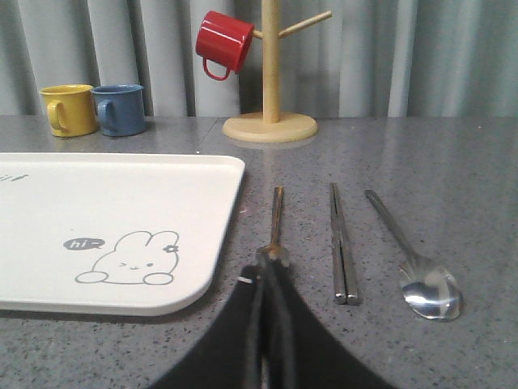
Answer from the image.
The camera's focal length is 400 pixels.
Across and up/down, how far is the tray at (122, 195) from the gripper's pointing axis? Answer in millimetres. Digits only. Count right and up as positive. [-139, -79]
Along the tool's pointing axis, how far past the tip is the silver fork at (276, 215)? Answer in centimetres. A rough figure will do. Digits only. 23
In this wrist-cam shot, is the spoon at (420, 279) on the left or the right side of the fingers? right
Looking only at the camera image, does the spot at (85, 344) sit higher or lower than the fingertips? lower
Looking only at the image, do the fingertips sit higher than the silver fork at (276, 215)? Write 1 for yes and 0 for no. 0
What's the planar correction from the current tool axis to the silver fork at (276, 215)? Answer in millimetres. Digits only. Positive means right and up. [+13, -79]
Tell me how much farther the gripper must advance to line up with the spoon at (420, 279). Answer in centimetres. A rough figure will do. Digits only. 13
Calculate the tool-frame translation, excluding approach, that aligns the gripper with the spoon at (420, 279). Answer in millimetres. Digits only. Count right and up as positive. [+106, -83]
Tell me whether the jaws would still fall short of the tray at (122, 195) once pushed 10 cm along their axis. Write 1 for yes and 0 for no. 1
